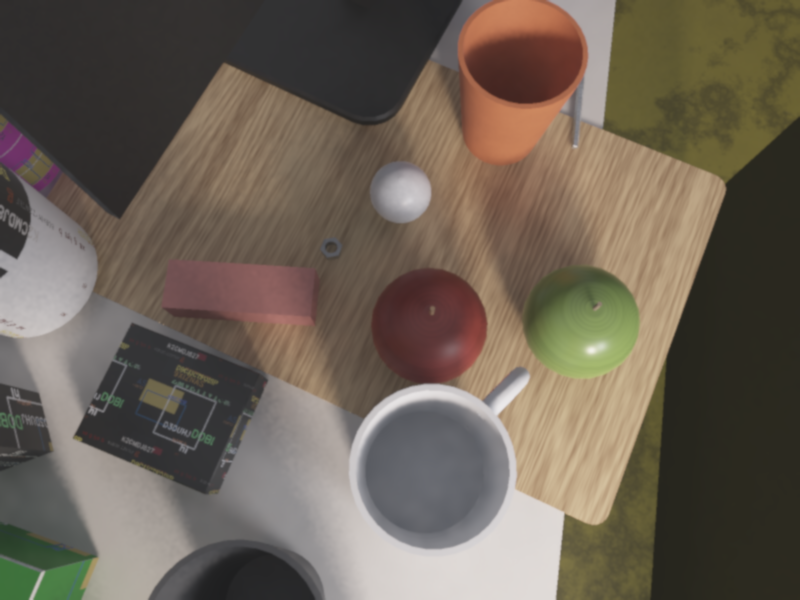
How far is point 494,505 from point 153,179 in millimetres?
313

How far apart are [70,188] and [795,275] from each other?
81.4cm

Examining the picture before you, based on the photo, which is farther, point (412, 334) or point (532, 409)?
point (532, 409)

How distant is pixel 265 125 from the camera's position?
1.560 feet

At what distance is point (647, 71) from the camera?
1389 millimetres

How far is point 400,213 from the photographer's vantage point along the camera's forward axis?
42.9 centimetres

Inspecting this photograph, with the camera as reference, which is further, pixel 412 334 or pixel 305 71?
pixel 305 71

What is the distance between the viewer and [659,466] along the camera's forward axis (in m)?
1.18

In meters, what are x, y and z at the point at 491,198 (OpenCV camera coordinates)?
(0.063, -0.069, 0.462)

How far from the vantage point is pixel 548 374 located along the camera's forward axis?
43.1 centimetres

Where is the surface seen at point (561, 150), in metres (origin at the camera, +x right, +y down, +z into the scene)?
(0.113, -0.104, 0.472)

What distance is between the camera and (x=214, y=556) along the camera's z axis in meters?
0.33

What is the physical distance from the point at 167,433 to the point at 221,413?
0.03 m

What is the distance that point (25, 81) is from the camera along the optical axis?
0.26 m

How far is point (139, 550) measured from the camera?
1.327 ft

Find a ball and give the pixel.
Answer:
(400,192)

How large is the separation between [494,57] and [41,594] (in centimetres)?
40.3

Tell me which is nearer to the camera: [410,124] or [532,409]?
[532,409]
